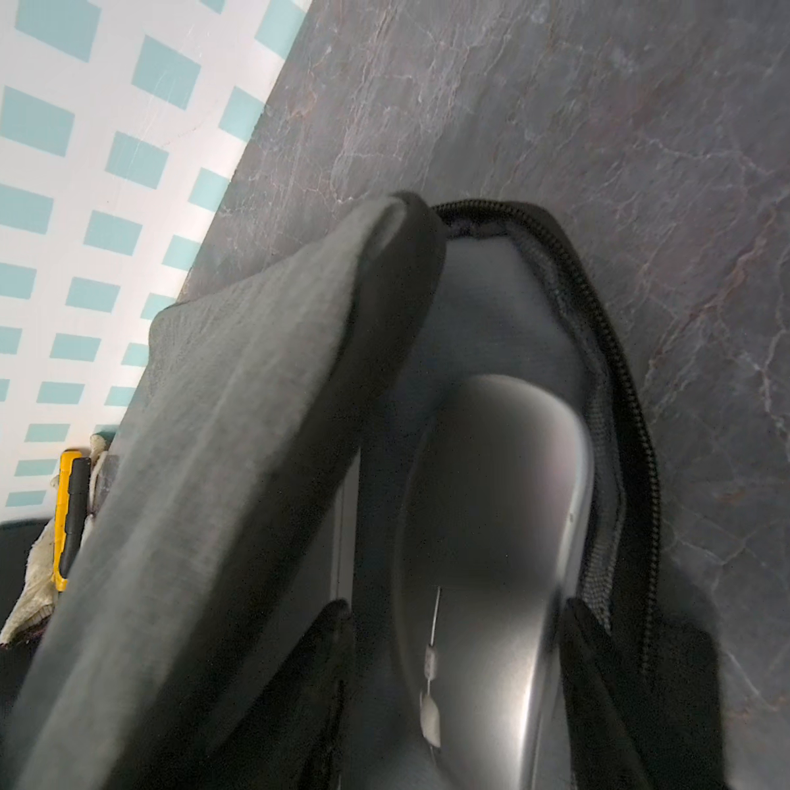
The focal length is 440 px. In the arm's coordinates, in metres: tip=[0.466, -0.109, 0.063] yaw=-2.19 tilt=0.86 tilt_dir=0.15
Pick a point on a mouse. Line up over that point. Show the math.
Mouse: at (497, 634)
Spot straight below the gripper: (507, 617)
Error right in the picture ≈ -0.003 m
Error up in the picture ≈ -0.005 m
Picture right, in the arm's axes = (cos(yaw), sin(yaw)) = (cos(-2.19), sin(-2.19)) = (-0.580, -0.814)
Picture up, in the arm's axes = (-sin(yaw), cos(yaw)) = (0.814, -0.580)
Move = error right * picture right + error up * picture up = -0.003 * (-0.580, -0.814) + (-0.005) * (0.814, -0.580) = (-0.002, 0.005) m
Target = tip + move = (0.466, -0.109) + (-0.002, 0.005) = (0.464, -0.104) m
Distance to move = sqrt((-0.002)^2 + 0.005^2) = 0.005 m
Lined up before the move (within 0.02 m)? 0.005 < 0.02, so yes
